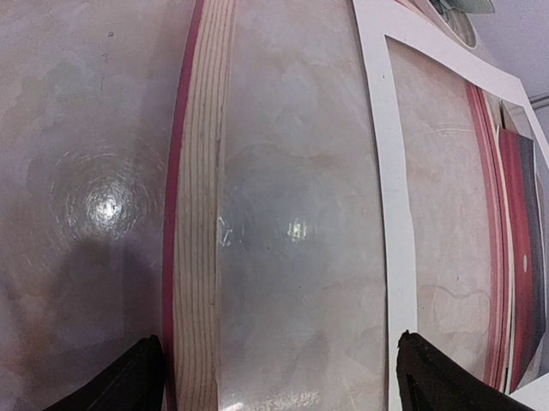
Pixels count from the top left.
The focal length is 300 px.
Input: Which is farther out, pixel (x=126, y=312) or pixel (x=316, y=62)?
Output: Of pixel (x=126, y=312) and pixel (x=316, y=62), the more remote from the camera is pixel (x=316, y=62).
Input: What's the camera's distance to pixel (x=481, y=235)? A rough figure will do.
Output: Measured from the camera, pixel (x=481, y=235) is 25 cm away.
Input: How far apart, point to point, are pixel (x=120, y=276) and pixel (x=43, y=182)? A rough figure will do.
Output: The estimated distance from pixel (x=43, y=182) to pixel (x=120, y=276) is 4 cm.
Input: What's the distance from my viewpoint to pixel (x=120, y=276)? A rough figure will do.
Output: In this image, the depth of pixel (x=120, y=276) is roughly 9 cm.
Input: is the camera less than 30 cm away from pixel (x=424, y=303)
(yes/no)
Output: Yes.
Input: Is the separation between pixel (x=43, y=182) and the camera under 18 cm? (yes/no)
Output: Yes.
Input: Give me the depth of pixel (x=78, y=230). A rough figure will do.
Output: The z-distance from the camera to pixel (x=78, y=230) is 9 cm.
